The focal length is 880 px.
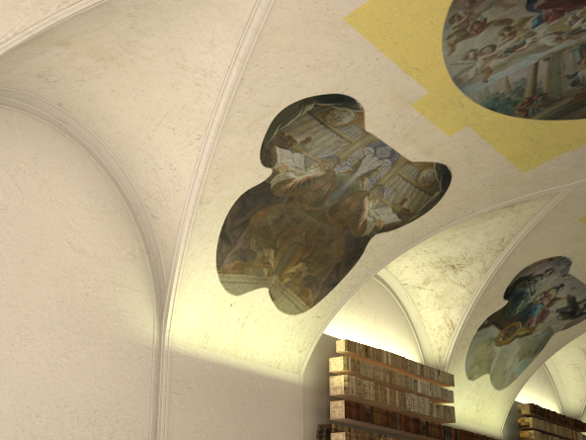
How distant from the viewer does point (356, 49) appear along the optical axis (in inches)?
411

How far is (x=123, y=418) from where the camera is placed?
10.6m

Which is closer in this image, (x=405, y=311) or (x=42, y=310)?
(x=42, y=310)

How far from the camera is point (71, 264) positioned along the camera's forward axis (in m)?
10.4

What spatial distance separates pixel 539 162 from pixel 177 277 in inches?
238

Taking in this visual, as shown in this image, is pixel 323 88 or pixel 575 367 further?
pixel 575 367

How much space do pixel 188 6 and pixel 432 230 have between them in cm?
659

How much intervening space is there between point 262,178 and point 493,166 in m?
4.01

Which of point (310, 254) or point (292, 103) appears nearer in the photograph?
point (292, 103)

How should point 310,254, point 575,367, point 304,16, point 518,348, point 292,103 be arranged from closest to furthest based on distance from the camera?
point 304,16 < point 292,103 < point 310,254 < point 518,348 < point 575,367

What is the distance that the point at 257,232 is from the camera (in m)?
12.1

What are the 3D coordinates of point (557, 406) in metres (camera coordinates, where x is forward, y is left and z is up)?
(23.46, -6.93, -4.91)

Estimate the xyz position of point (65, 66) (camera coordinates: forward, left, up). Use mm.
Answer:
(9839, 2582, 1742)

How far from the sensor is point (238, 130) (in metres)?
10.8

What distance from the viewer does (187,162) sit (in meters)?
10.9

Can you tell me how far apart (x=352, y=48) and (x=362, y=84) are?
2.31 feet

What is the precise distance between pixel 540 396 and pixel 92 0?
57.5ft

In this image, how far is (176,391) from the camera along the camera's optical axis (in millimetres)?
11361

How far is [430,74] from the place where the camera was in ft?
36.8

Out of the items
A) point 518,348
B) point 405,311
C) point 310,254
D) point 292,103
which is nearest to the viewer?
point 292,103

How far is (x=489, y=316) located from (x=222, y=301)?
287 inches

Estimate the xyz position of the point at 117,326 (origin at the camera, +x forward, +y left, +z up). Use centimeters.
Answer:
(1085, 221, -134)

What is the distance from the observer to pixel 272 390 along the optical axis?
13.1m
